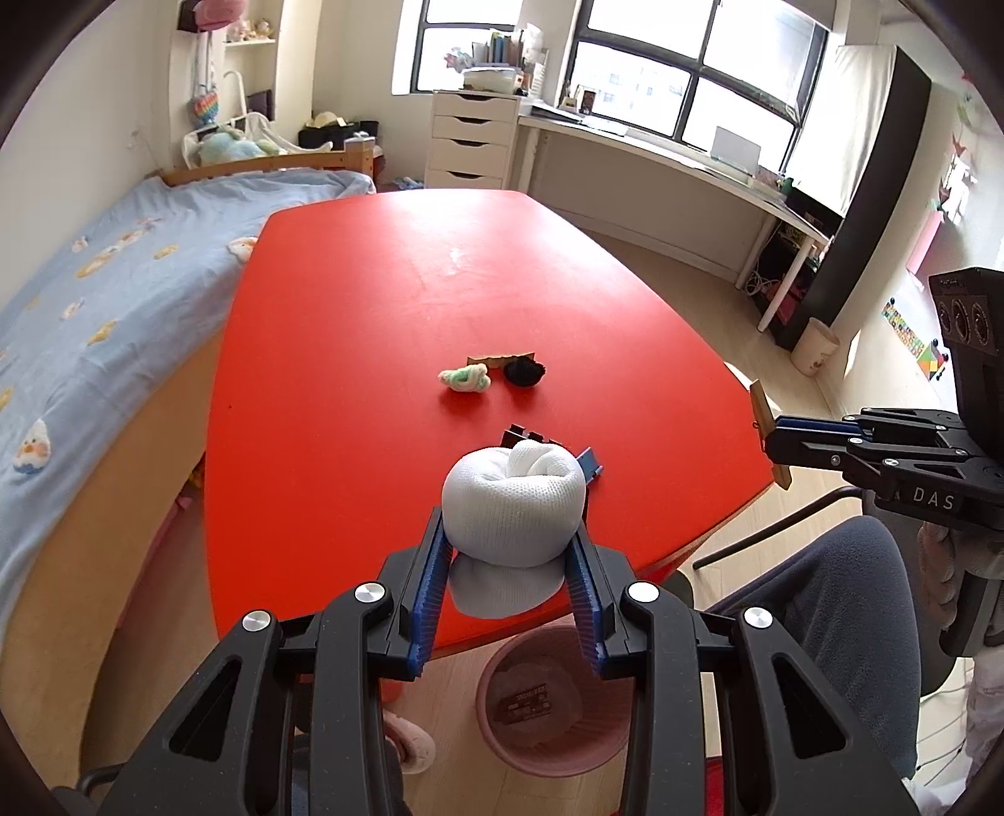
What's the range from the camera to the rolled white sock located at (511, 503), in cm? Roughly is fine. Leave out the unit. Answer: 9
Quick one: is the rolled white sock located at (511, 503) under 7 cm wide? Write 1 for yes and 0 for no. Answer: 1
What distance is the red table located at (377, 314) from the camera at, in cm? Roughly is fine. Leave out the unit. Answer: 36
